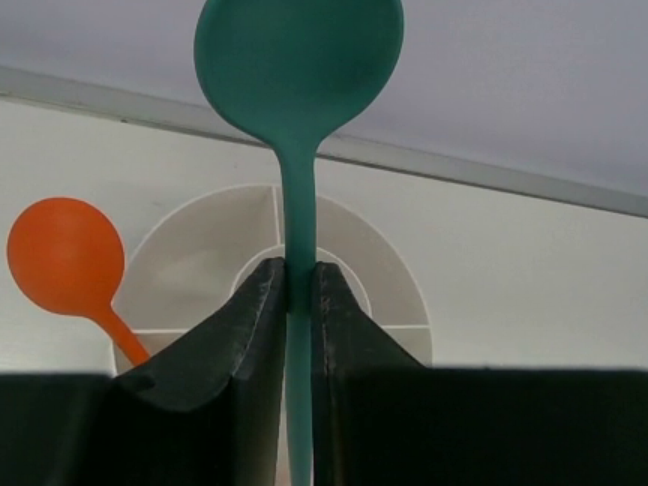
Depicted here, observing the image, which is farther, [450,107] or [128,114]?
[450,107]

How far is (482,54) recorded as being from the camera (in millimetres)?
385

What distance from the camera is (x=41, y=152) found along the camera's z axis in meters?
0.359

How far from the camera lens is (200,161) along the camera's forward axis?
1.292 feet

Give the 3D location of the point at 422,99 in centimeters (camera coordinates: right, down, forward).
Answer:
(7.2, -10.6, 42.7)

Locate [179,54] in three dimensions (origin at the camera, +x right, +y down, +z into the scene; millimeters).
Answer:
(-96, -125, 382)

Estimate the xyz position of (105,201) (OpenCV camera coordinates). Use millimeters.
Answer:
(-135, -26, 360)

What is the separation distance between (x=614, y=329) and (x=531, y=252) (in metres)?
0.085

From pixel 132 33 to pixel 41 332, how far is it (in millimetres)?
190

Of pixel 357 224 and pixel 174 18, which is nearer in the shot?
pixel 357 224

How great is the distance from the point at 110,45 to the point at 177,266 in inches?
7.30

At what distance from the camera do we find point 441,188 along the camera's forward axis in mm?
456

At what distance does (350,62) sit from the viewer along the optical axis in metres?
0.118

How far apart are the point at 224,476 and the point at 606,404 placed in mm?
61

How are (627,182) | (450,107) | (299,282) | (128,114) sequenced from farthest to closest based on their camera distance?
(627,182)
(450,107)
(128,114)
(299,282)

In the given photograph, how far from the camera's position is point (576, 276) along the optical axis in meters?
0.464

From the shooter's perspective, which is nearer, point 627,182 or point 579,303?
point 579,303

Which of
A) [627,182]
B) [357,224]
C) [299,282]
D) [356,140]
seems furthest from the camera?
[627,182]

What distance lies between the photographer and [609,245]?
492mm

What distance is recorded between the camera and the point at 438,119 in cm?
44.8

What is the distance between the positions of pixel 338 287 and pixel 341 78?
4.3 cm

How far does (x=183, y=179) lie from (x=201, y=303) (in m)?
0.120

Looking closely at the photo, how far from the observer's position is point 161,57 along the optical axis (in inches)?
15.17
